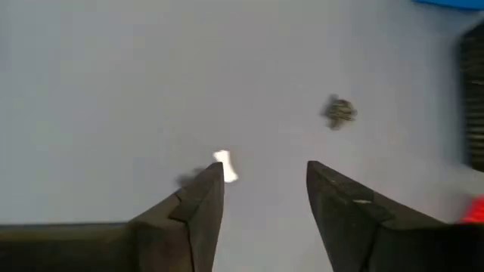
Relative to the gripper, the white bone is on the left.
Along the tool axis, the white bone sits beyond the tool tip by 8 cm.
